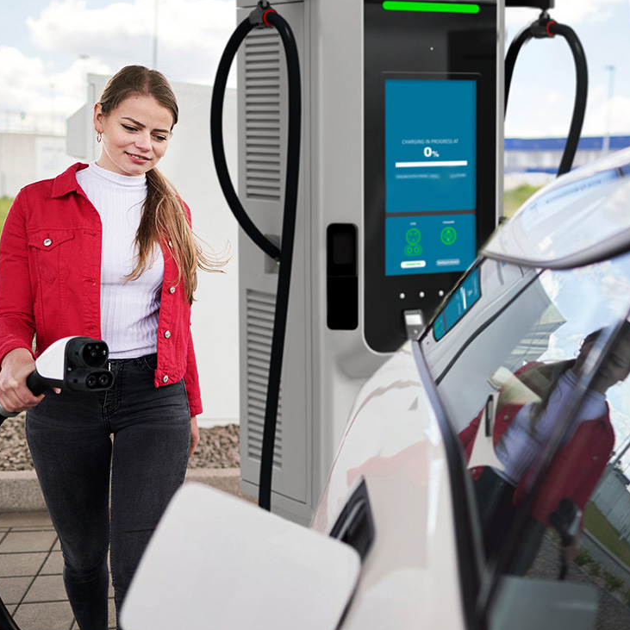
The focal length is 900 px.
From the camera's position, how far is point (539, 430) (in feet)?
2.98

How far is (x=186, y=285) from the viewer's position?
6.81ft

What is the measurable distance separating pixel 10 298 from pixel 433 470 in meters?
1.44

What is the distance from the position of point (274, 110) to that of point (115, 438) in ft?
3.52

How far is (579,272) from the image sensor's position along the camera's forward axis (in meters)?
1.00

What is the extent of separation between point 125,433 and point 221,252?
2.02 m

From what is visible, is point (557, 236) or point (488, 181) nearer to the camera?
point (557, 236)

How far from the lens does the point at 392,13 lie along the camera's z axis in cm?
239

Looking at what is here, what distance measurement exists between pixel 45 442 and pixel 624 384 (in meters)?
1.24

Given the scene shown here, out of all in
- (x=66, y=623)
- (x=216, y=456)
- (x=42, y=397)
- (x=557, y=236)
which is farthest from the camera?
(x=216, y=456)

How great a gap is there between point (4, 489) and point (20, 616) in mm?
840

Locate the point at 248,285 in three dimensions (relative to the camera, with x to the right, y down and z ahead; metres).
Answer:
(-0.20, -0.09, 2.78)

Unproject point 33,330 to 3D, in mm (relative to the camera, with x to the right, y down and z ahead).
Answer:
(-627, 35, 2010)

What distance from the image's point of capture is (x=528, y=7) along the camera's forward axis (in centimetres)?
268

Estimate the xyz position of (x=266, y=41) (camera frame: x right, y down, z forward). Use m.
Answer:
(-0.14, -0.77, 2.55)

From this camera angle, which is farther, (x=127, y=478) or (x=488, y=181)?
(x=488, y=181)

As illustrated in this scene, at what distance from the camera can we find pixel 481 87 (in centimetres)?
253

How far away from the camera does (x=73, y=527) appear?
203 cm

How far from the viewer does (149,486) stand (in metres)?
1.94

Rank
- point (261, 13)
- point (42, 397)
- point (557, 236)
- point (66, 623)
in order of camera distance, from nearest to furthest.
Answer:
point (557, 236)
point (42, 397)
point (261, 13)
point (66, 623)

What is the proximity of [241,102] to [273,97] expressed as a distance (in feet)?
0.53

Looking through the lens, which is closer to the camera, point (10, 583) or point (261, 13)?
point (261, 13)

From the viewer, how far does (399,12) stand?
7.87ft
